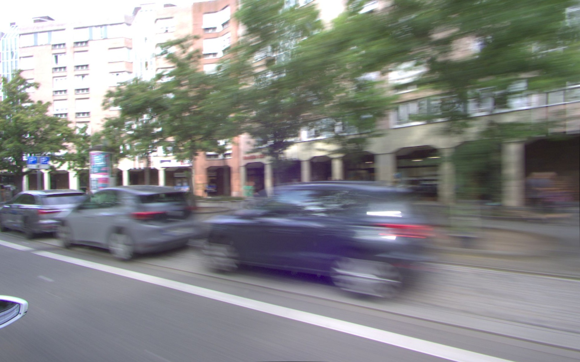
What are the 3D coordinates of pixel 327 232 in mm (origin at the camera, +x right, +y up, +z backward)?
(516, -605, -4080)

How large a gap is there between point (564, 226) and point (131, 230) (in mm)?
12074

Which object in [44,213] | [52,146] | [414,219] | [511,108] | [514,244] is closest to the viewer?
[414,219]

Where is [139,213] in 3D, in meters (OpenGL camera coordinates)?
(-3.09, -0.53, -6.06)

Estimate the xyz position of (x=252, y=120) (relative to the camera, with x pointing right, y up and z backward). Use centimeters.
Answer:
(-135, 225, -1052)

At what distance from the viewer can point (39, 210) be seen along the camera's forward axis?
8.56m

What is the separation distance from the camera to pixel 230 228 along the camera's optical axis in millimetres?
4980

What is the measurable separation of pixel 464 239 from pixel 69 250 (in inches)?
358

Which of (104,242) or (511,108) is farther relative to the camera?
(511,108)

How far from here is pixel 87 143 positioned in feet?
95.3

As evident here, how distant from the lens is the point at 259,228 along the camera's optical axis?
183 inches

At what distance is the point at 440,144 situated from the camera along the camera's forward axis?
688 inches

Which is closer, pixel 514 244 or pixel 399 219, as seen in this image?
pixel 399 219

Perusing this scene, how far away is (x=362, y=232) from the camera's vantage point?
3829 mm

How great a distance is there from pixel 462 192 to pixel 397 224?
4.65m

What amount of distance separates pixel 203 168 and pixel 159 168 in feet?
17.6

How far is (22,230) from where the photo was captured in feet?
34.9

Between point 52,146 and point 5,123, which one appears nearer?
point 5,123

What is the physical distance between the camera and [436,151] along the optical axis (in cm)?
1995

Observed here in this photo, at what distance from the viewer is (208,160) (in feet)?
108

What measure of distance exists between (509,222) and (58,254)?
1341cm

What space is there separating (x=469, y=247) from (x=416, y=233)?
10.1ft

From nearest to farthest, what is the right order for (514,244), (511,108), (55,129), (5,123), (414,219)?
(414,219), (514,244), (511,108), (5,123), (55,129)
